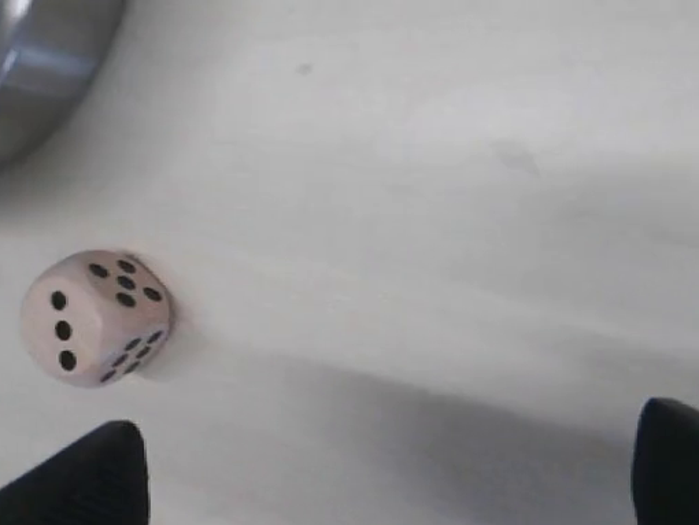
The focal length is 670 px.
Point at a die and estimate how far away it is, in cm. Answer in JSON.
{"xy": [96, 311], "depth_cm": 17.7}
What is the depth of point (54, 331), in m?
0.182
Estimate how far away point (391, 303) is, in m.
0.178
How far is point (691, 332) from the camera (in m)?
0.154
